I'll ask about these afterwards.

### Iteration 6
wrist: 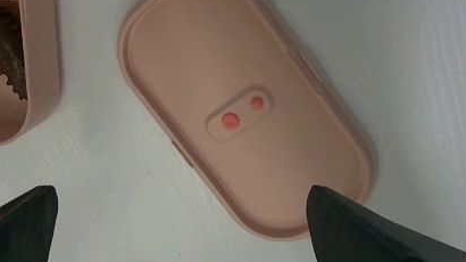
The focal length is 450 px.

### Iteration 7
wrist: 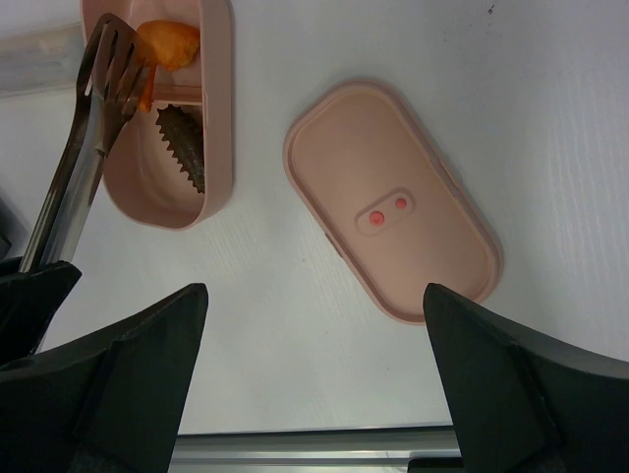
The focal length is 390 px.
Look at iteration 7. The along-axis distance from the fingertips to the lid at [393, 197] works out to 121 mm.
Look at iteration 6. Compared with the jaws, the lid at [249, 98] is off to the right.
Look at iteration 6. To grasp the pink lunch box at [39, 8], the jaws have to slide left.
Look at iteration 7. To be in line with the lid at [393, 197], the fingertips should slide 56 mm to the right.
